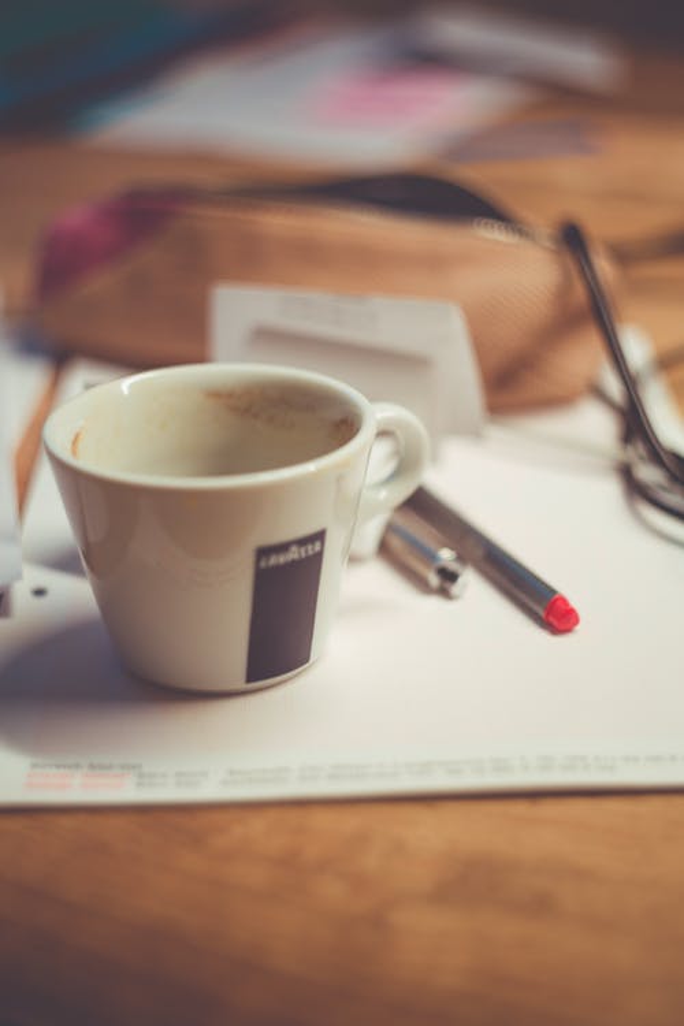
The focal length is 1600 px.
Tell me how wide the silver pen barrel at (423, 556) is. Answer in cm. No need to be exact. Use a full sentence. The true width of the silver pen barrel at (423, 556) is 1 cm.
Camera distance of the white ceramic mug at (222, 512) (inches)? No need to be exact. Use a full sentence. From the viewpoint of this photo, the white ceramic mug at (222, 512) is 14 in away.
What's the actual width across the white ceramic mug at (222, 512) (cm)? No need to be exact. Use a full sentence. The width across the white ceramic mug at (222, 512) works out to 8 cm.
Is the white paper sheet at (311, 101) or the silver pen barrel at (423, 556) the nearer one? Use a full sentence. Between the white paper sheet at (311, 101) and the silver pen barrel at (423, 556), the one closer to the camera is the silver pen barrel.
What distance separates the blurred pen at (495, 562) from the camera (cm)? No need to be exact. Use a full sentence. The blurred pen at (495, 562) has a depth from the camera of 42 cm.
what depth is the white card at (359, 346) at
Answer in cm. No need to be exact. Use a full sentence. The distance between the lens and the white card at (359, 346) is 50 cm.
